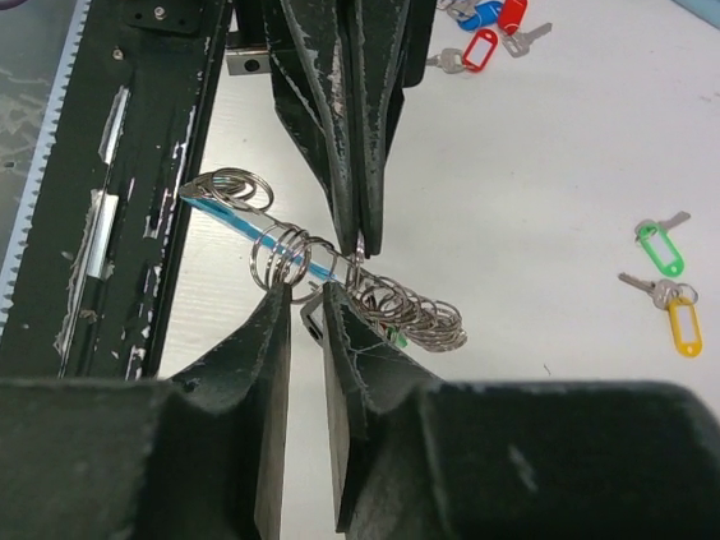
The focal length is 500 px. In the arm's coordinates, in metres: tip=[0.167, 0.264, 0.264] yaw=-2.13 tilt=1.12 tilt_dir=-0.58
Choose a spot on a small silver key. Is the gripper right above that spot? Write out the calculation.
Small silver key: pixel (448, 60)
Spot straight below the gripper: (296, 330)
Offset right in the picture ≈ 0.138 m
Offset up in the picture ≈ 0.243 m
Picture right, in the arm's axes = (cos(yaw), sin(yaw)) = (cos(-2.13), sin(-2.13)) = (-0.531, -0.848)
Picture up, in the arm's axes = (-sin(yaw), cos(yaw)) = (0.848, -0.531)
Move = offset right · picture right + offset up · picture up = 0.138 · (-0.531, -0.848) + 0.243 · (0.848, -0.531) = (0.133, -0.246) m
Goal = tip + move = (0.167, 0.264) + (0.133, -0.246) = (0.300, 0.018) m
Length of the move = √(0.133² + (-0.246)²) = 0.280 m
Lined up (within 0.02 m)? 0.280 ≥ 0.02, so no
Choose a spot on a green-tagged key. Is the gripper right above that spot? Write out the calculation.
Green-tagged key: pixel (652, 232)
Spot straight below the gripper: (296, 330)
Offset right in the picture ≈ 0.306 m
Offset up in the picture ≈ 0.082 m
Picture right, in the arm's axes = (cos(yaw), sin(yaw)) = (cos(-2.13), sin(-2.13)) = (-0.531, -0.848)
Picture up, in the arm's axes = (-sin(yaw), cos(yaw)) = (0.848, -0.531)
Move = offset right · picture right + offset up · picture up = 0.306 · (-0.531, -0.848) + 0.082 · (0.848, -0.531) = (-0.093, -0.303) m
Goal = tip + move = (0.167, 0.264) + (-0.093, -0.303) = (0.074, -0.039) m
Length of the move = √((-0.093)² + (-0.303)²) = 0.317 m
Lined up (within 0.02 m)? 0.317 ≥ 0.02, so no
